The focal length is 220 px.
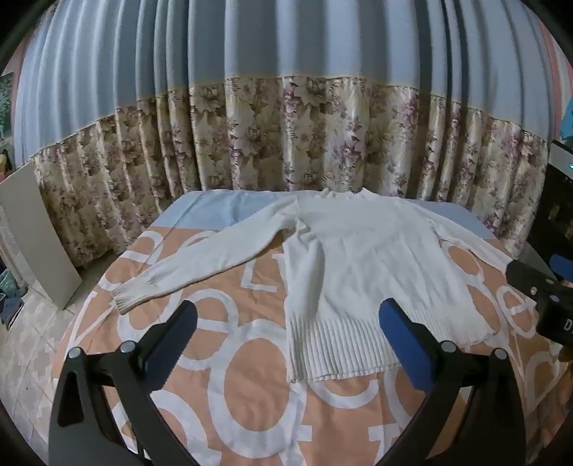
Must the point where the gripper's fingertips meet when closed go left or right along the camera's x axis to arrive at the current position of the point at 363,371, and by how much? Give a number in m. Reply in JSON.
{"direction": "right", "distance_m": 0.096}

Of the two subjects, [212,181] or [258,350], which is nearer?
[258,350]

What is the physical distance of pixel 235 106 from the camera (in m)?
0.673

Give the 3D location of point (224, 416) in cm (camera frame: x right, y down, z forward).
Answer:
(-7.2, 20.6, 18.0)

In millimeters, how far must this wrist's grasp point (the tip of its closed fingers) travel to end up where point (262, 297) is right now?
226

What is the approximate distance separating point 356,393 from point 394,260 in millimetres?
274

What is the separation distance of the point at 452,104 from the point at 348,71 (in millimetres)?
432

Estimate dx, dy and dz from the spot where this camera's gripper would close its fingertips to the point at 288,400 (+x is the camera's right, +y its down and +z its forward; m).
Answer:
(0.002, 0.155, 0.072)

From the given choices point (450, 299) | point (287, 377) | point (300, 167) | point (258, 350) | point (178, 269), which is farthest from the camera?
point (300, 167)

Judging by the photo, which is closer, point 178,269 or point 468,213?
point 178,269

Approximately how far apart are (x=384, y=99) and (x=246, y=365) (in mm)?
922

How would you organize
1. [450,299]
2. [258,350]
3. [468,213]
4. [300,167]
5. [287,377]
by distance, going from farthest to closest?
[300,167]
[468,213]
[450,299]
[258,350]
[287,377]

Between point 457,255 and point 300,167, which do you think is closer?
point 457,255

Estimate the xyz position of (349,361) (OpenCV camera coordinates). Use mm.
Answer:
(79, 159, 238)

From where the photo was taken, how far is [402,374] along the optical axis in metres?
0.214

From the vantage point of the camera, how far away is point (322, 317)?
0.300 meters

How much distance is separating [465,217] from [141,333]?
897mm

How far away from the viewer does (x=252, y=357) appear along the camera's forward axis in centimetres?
25.3

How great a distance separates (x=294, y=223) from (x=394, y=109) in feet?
1.994

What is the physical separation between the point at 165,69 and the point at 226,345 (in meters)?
0.967

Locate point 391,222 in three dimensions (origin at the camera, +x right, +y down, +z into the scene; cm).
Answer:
(26.9, -3.4, 52.3)

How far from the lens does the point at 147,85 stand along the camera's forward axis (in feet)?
2.051

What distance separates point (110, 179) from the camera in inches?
35.77

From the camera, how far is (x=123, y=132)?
2.392 feet

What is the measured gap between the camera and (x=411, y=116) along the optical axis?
0.614m

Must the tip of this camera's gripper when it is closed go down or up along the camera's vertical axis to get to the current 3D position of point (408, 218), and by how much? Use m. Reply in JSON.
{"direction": "up", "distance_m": 0.082}

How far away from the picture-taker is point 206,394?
0.201 m
